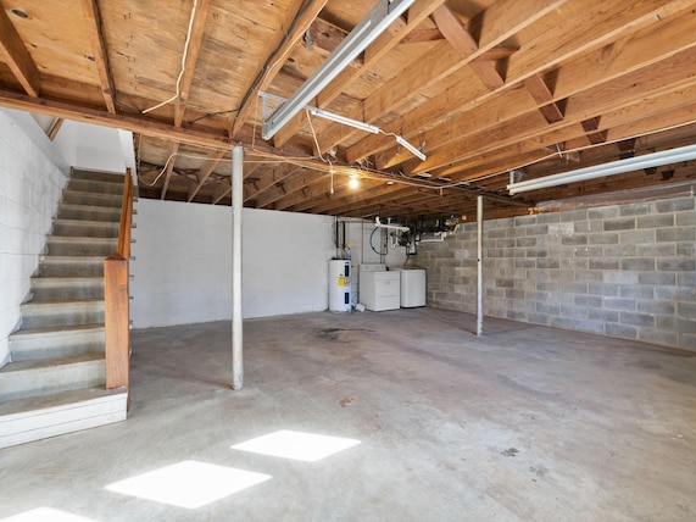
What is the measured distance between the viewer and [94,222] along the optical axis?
3.37 meters

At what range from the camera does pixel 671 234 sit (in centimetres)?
408

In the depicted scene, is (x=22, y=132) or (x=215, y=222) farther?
(x=215, y=222)

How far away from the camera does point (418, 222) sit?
7894mm

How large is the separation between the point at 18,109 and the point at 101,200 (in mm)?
1680

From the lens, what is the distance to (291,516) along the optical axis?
4.82 ft

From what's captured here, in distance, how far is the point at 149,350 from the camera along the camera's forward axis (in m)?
4.14

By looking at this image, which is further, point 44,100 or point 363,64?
point 44,100

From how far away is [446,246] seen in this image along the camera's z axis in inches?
293

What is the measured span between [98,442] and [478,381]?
3.00 m

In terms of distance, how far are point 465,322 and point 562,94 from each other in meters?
4.50

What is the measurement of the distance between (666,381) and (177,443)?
4.27m

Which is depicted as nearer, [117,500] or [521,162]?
[117,500]

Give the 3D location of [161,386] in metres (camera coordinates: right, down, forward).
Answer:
(-1.70, 1.14, 2.99)

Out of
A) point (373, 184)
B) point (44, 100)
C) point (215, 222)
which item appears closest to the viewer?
point (44, 100)

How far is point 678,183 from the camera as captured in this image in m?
3.95

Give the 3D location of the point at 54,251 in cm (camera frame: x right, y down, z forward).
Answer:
(-273, -9, 309)

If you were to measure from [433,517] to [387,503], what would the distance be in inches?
8.8

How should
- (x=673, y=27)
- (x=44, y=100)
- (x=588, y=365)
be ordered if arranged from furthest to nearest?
(x=588, y=365), (x=44, y=100), (x=673, y=27)

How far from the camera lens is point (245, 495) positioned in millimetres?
1600

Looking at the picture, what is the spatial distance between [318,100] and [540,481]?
2.69 meters

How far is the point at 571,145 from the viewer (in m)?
3.12

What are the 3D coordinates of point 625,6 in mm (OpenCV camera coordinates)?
(1276, -1164, 1404)
